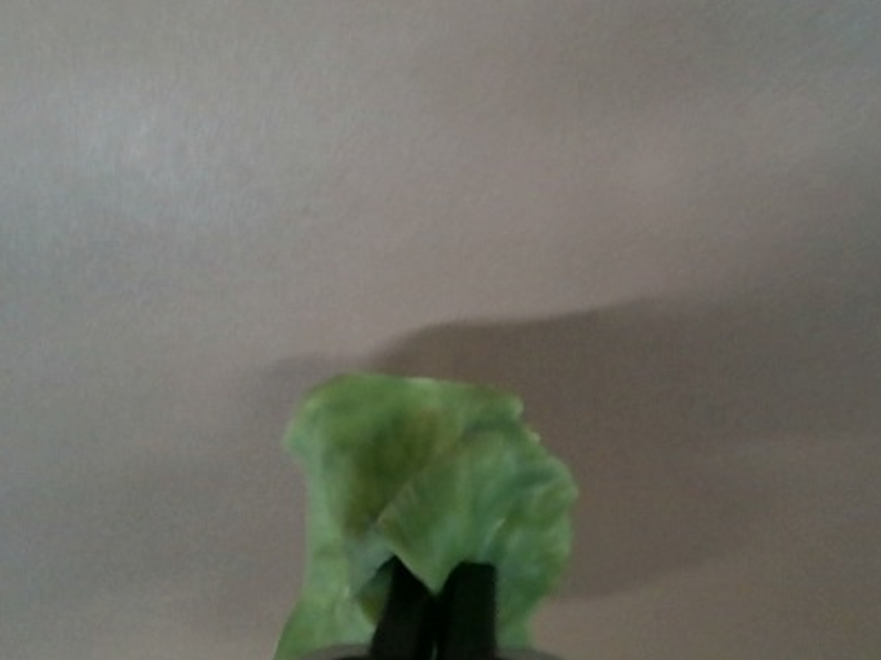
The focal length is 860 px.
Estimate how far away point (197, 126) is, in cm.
21.9
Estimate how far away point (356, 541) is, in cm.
15.3
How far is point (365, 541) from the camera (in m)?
0.151
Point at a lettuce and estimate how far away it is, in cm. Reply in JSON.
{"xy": [427, 491], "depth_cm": 15.0}
